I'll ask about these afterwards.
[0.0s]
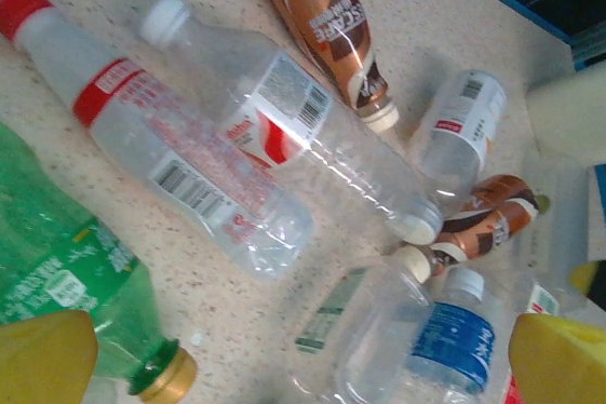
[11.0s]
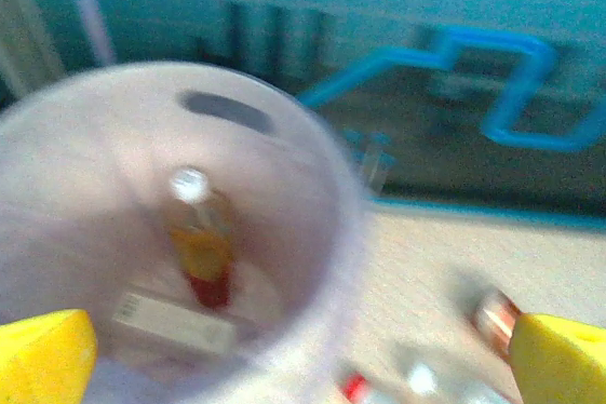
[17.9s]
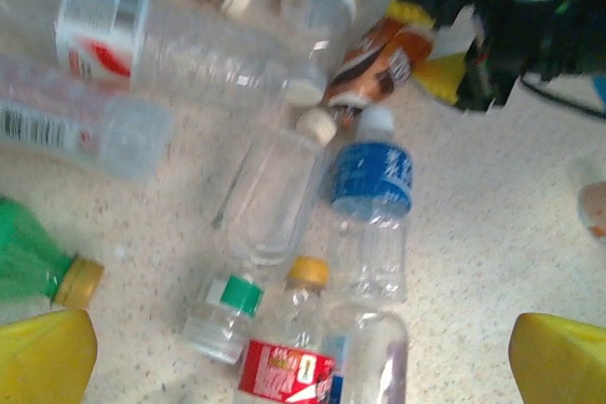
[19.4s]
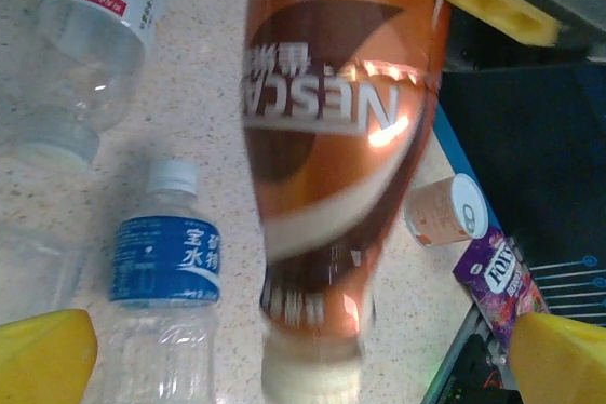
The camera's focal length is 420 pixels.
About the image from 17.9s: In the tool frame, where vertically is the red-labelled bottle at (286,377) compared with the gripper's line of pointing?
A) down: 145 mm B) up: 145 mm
A)

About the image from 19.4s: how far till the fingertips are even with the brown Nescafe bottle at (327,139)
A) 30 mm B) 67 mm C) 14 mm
A)

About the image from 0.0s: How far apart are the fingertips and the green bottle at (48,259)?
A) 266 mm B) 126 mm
B)

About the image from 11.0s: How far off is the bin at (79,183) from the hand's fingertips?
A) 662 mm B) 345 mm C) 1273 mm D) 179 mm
B)

